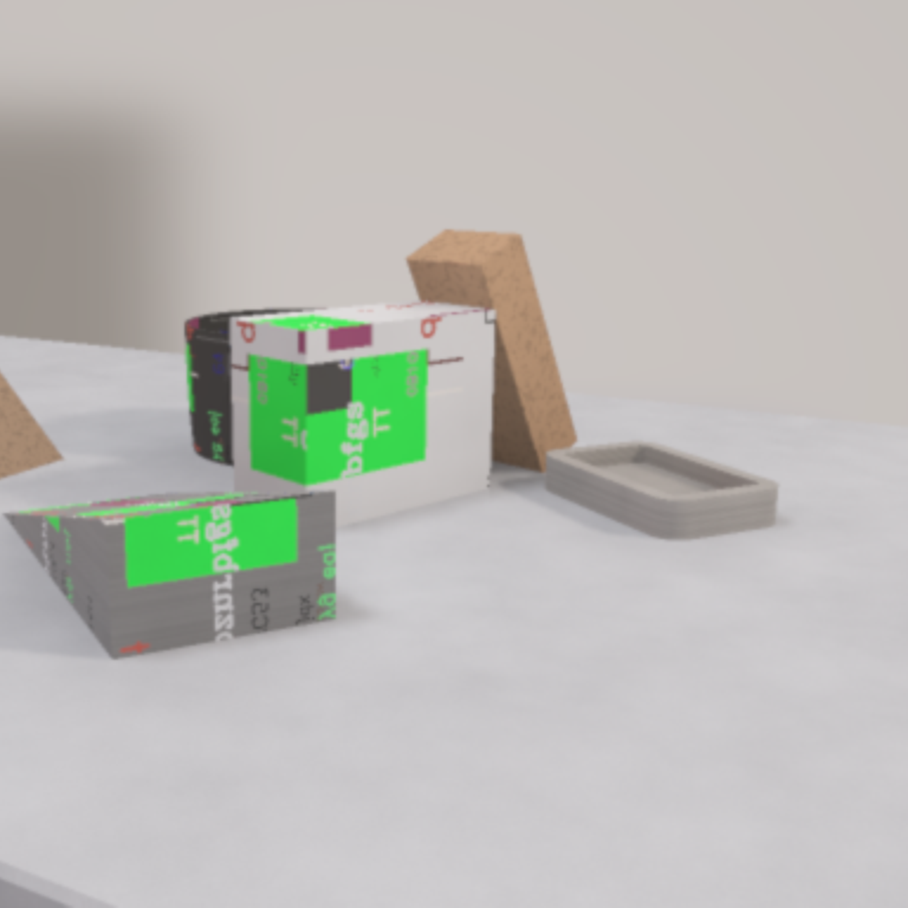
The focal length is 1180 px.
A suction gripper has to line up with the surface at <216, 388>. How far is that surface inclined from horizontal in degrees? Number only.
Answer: 88
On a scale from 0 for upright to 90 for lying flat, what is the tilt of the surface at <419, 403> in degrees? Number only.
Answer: 0
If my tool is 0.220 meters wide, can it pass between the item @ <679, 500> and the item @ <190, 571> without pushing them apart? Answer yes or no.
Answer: no
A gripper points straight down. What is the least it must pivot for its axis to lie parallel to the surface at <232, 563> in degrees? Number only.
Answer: 0
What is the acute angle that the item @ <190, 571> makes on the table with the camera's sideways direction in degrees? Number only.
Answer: 59
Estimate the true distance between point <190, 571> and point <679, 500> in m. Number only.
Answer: 0.192
